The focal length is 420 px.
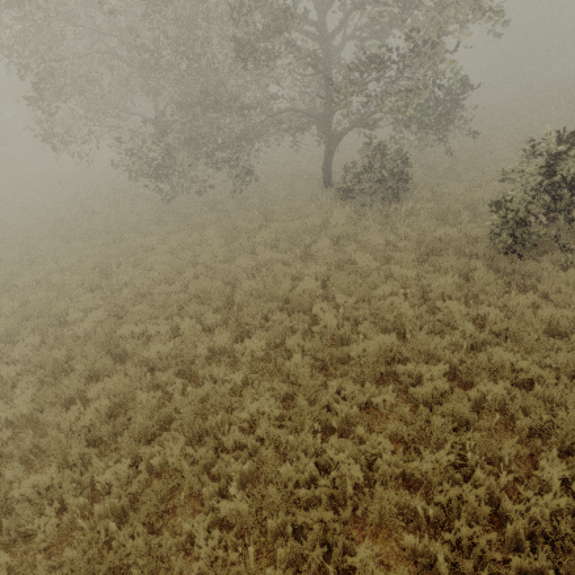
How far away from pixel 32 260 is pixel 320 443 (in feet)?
46.8

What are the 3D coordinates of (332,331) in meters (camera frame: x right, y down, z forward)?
(0.89, 0.89, 8.57)

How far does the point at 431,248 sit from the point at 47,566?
10.5 m

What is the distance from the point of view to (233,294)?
1098cm

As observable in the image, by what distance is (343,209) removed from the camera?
1506 centimetres

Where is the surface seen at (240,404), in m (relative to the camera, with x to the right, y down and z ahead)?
(-0.78, 1.92, 6.83)

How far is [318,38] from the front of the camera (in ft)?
52.8

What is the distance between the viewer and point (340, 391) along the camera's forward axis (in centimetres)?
723

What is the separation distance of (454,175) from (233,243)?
9683 mm

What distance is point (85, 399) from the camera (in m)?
7.63

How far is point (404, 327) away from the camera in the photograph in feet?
28.4

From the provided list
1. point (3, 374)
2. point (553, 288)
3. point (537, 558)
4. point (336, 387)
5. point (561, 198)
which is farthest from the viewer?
point (561, 198)

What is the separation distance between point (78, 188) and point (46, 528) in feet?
89.5

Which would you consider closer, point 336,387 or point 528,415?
point 528,415

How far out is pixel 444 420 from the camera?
555 cm

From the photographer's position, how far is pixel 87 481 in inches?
234

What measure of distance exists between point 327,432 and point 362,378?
1.28 meters

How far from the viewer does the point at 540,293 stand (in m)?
9.27

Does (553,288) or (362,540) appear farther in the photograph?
(553,288)

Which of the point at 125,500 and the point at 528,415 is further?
the point at 528,415

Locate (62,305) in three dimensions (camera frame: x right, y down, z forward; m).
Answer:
(-6.06, 0.47, 10.85)

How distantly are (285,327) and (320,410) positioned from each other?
2701 mm

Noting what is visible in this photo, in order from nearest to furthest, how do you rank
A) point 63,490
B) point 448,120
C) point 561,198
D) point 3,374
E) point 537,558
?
point 537,558
point 63,490
point 3,374
point 561,198
point 448,120
